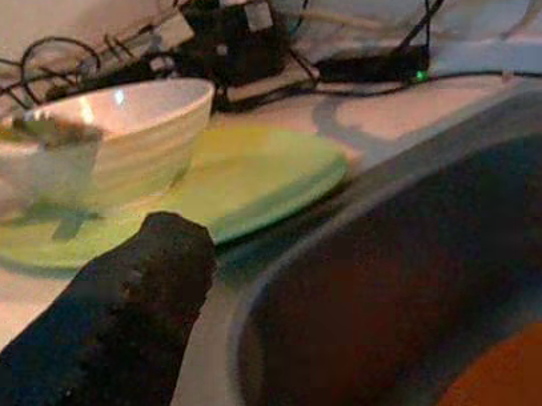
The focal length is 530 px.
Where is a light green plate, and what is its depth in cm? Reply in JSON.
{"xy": [251, 176], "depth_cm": 39.5}
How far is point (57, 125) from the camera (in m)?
0.359
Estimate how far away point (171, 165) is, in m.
0.358
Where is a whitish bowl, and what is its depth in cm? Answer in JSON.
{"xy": [153, 121], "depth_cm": 32.7}
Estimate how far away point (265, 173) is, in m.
0.394
